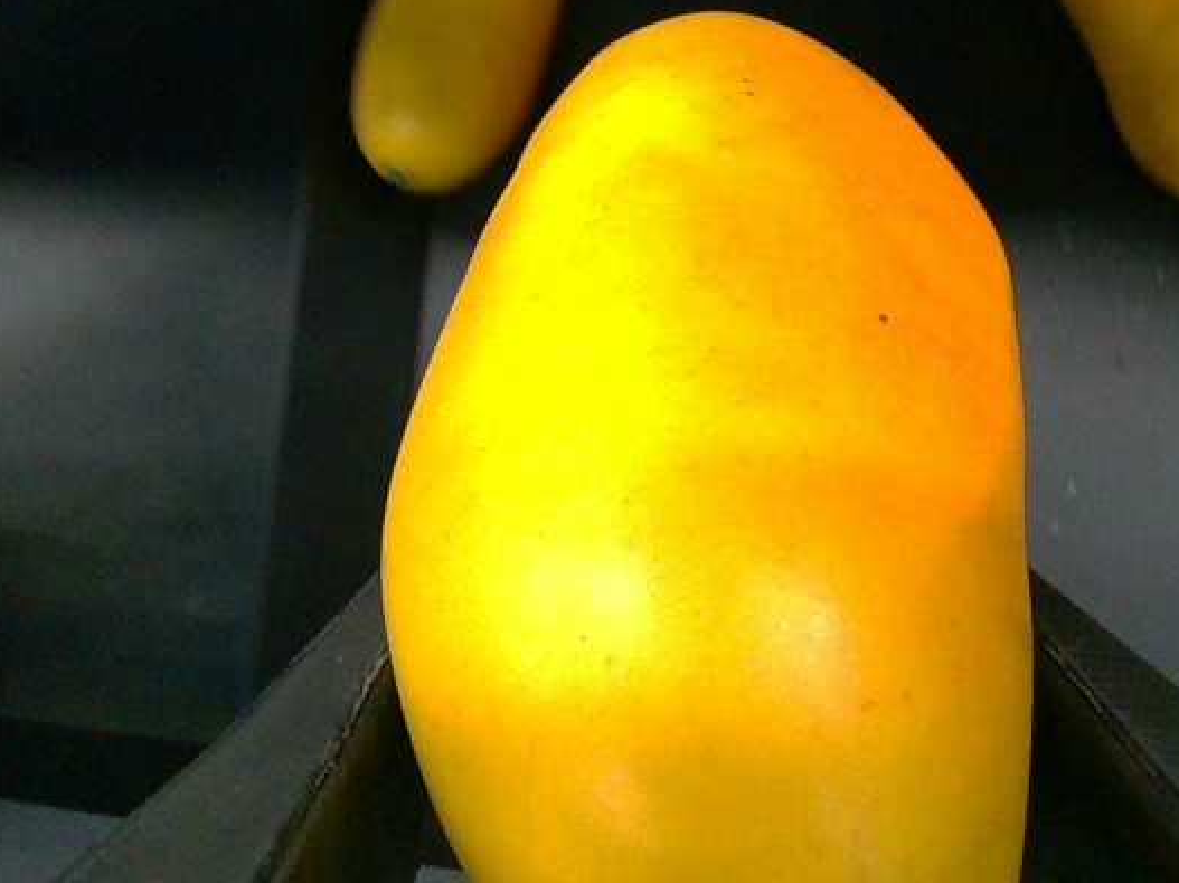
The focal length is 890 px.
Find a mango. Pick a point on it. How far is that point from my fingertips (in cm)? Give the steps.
Where the fingertips would meet: pixel (699, 556), depth ~ 10.0 cm
Mango: pixel (694, 369), depth ~ 6.4 cm
Forward = object depth - fingertip depth = 6.4 - 10.0 = -3.6 cm
Right of the fingertips ~ -0.3 cm
Down from the fingertips ~ -2.2 cm
Total distance = sqrt(forward**2 + right**2 + down**2) = sqrt((-3.6)**2 + (-0.3)**2 + (-2.2)**2) = 4.2 cm
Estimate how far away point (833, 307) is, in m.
0.067
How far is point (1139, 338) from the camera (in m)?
0.283
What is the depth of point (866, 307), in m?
0.068
